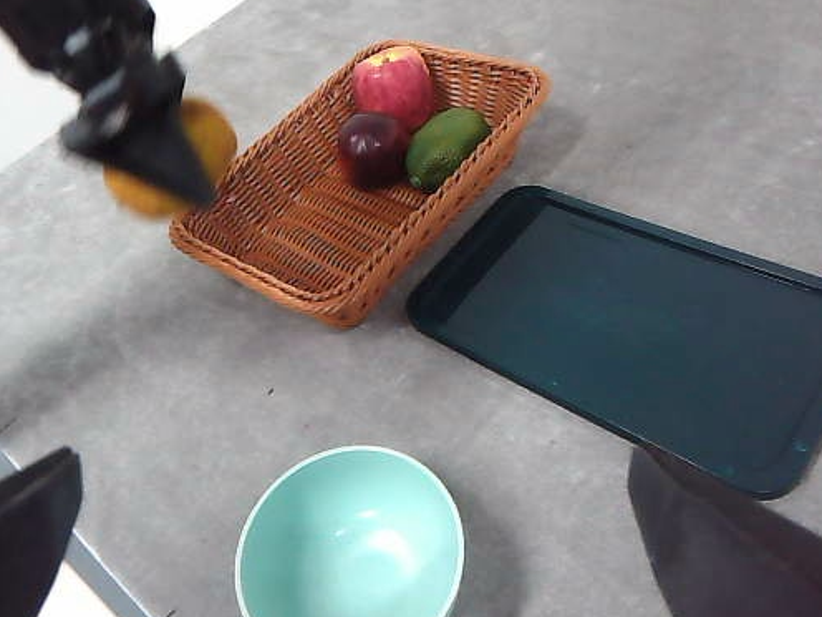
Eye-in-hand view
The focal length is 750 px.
> For alignment with the whole dark tray at 638,330, is a left correction of the hand required? Answer yes or no.
No
> Given the gripper's current pointing direction, how far ahead of the fingertips is the whole dark tray at 638,330?
About 34 cm
